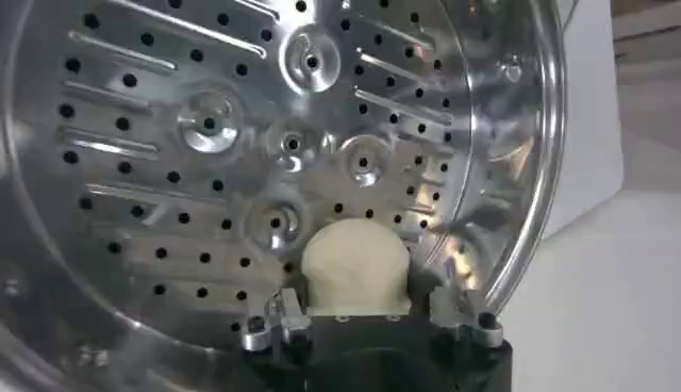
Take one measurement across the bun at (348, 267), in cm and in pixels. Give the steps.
Actual span ≈ 6.2 cm
Edge pixels: (301, 267), (408, 267)
Span in the image = 408 - 301 = 107 px
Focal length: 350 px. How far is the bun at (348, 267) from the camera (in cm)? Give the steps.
Distance = focal length × actual span / span in the image = 350 × 6.2 / 107 = 20.3 cm
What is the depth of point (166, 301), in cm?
21.0
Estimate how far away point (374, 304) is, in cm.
18.9
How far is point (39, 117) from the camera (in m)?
0.165
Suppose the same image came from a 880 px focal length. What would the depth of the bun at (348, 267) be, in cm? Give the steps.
Distance = focal length × actual span / span in the image = 880 × 6.2 / 107 = 51.0 cm
